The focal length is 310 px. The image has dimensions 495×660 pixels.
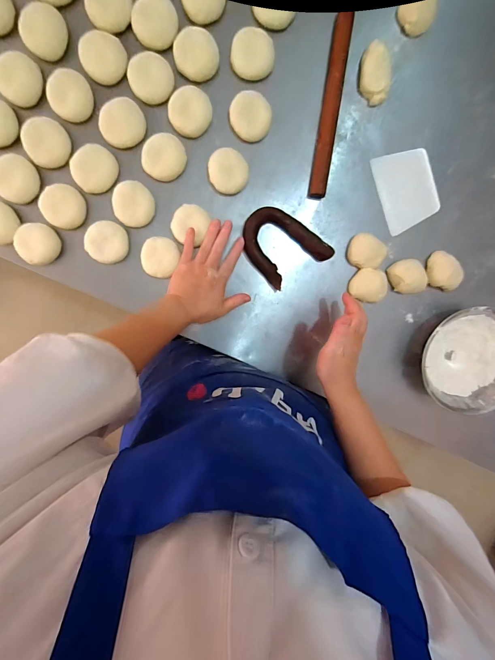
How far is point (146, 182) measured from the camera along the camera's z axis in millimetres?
516

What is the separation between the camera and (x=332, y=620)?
166mm

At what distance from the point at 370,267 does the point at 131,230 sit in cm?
41.0

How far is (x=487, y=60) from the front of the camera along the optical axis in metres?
0.512

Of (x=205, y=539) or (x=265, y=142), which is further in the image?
(x=265, y=142)

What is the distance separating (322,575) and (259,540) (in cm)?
4.2

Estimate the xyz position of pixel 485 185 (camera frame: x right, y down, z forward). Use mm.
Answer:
(432, -261, 564)

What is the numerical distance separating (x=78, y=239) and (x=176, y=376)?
0.932ft

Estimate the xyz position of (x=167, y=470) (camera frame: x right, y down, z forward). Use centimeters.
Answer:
(-5.2, 9.2, 20.4)

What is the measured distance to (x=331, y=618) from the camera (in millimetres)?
167

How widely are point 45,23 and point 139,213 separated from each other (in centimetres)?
29.2

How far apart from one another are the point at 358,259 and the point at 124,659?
539 mm

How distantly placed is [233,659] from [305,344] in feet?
1.543

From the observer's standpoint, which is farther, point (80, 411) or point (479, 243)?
point (479, 243)

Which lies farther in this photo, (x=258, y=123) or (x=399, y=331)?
(x=399, y=331)

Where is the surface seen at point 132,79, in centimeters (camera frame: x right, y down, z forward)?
(-17.5, -38.1, 47.3)

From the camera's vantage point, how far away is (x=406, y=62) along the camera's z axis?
517mm

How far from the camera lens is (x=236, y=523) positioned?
7.20 inches

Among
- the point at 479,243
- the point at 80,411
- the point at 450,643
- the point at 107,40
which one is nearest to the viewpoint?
the point at 450,643

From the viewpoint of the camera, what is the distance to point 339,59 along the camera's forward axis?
479 millimetres

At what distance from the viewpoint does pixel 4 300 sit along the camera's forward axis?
1.347 m

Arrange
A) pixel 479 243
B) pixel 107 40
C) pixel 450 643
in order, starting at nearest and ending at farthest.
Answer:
pixel 450 643 < pixel 107 40 < pixel 479 243

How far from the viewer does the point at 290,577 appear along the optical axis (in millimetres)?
172
